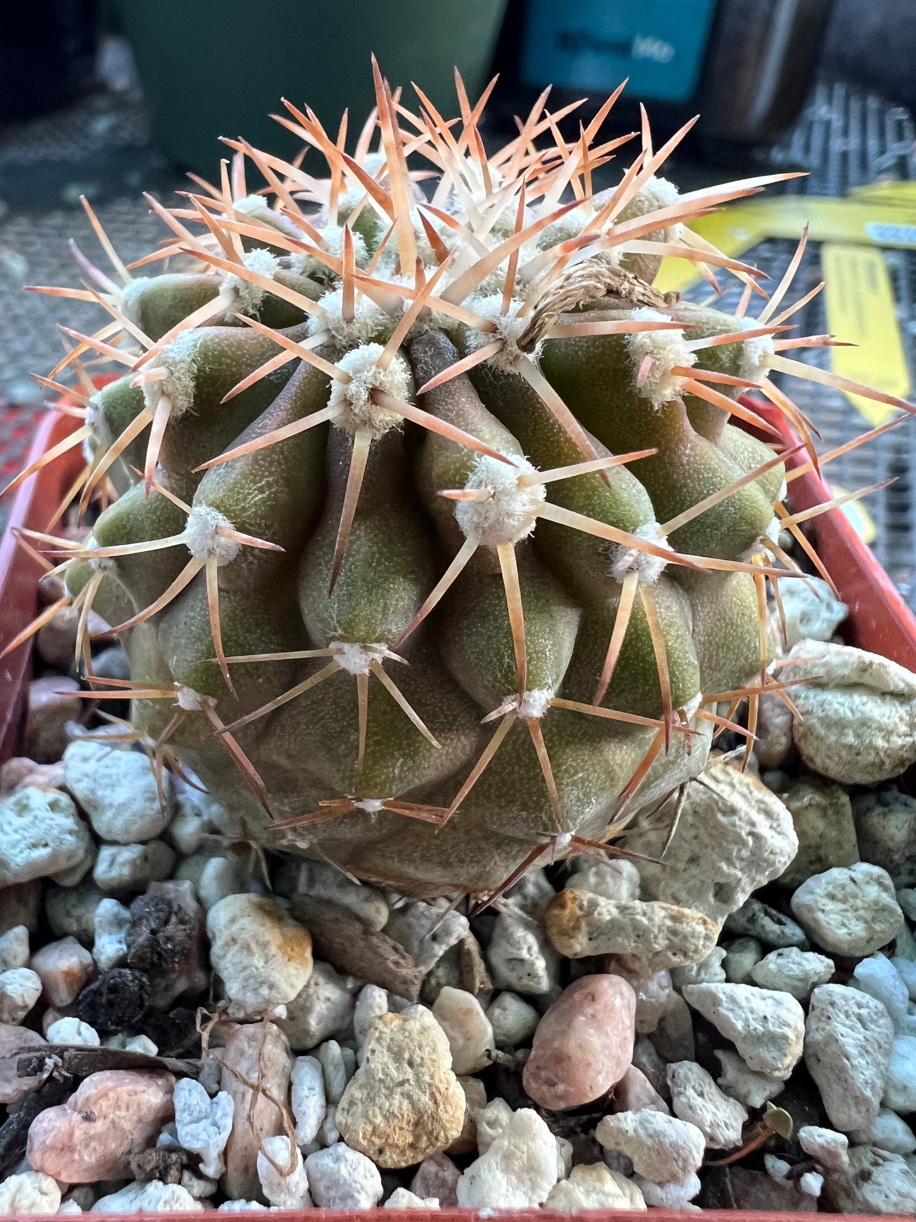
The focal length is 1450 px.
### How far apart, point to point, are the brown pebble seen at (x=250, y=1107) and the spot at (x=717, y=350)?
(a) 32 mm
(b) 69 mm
b

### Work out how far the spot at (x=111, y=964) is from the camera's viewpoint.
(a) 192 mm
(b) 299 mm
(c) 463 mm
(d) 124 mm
d

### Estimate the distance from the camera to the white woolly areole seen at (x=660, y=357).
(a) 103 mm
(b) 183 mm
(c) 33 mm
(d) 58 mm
a

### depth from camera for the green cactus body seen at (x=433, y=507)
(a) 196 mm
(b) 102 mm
b

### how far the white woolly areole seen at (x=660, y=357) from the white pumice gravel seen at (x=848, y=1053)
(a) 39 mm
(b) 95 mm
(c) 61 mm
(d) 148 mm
c

